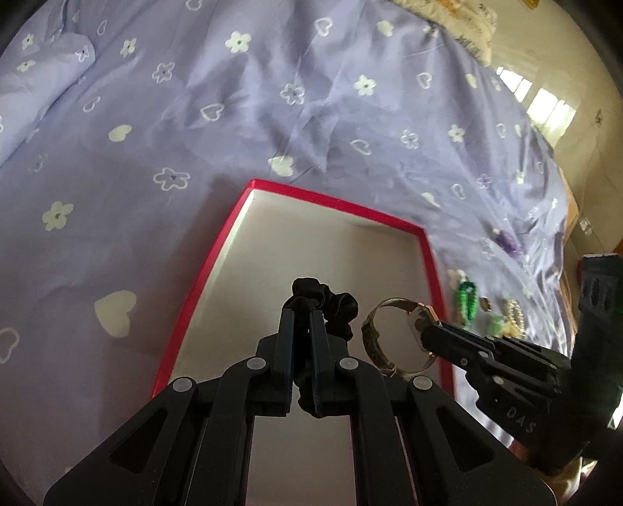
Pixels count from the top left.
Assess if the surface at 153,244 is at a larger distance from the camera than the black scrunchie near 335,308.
Yes.
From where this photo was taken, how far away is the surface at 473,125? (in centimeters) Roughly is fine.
38 centimeters.
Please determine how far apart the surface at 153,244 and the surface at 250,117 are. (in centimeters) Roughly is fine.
24 centimeters.
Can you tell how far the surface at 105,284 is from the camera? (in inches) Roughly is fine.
6 inches.
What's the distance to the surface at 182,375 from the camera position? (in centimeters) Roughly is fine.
13 centimeters.
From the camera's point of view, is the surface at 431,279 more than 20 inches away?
No.
